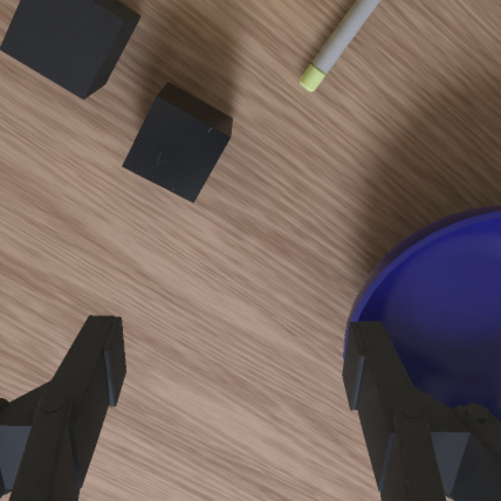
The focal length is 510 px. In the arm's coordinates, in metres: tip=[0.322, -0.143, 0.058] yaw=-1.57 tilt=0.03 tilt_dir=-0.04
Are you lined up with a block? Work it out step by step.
Block: at (179, 142)
Going straight down, the gripper lands at: (239, 211)
Offset right in the picture ≈ -0.024 m
Offset up in the picture ≈ 0.042 m
Picture right, in the arm's axes = (cos(yaw), sin(yaw)) = (cos(-1.57), sin(-1.57)) = (0.001, -1.000)
Picture up, in the arm's axes = (-sin(yaw), cos(yaw)) = (1.000, 0.001)
Move = offset right × picture right + offset up × picture up = -0.024 × (0.001, -1.000) + 0.042 × (1.000, 0.001) = (0.042, 0.024) m
Target = tip + move = (0.322, -0.143) + (0.042, 0.024) = (0.364, -0.119) m
Distance to move = √(0.042² + 0.024²) = 0.048 m
Lined up (within 0.02 m)? 0.048 ≥ 0.02, so no
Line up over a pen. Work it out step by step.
Pen: at (359, 12)
Going straight down, the gripper lands at: (239, 211)
Offset right in the picture ≈ 0.045 m
Offset up in the picture ≈ 0.090 m
Picture right, in the arm's axes = (cos(yaw), sin(yaw)) = (cos(-1.57), sin(-1.57)) = (0.001, -1.000)
Picture up, in the arm's axes = (-sin(yaw), cos(yaw)) = (1.000, 0.001)
Move = offset right × picture right + offset up × picture up = 0.045 × (0.001, -1.000) + 0.090 × (1.000, 0.001) = (0.090, -0.045) m
Target = tip + move = (0.322, -0.143) + (0.090, -0.045) = (0.412, -0.188) m
Distance to move = √(0.090² + (-0.045)²) = 0.101 m
Lined up before moving (within 0.02 m)? 0.101 ≥ 0.02, so no
